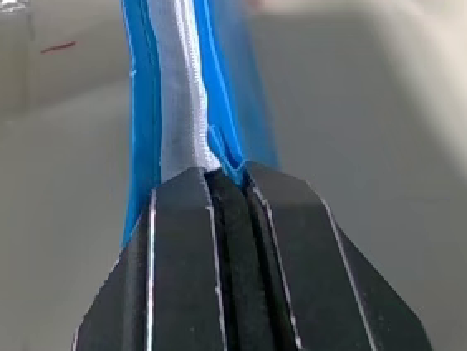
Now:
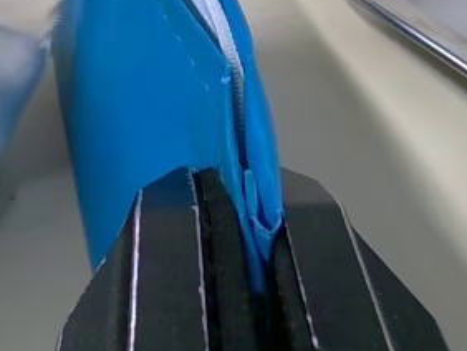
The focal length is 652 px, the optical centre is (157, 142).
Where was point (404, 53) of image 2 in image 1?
out of view
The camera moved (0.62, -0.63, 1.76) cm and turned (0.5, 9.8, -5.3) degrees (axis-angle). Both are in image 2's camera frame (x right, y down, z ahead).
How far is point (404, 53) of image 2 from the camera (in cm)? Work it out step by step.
In image 1: out of view, so can't triangulate
Depth ≈ 23.6 cm
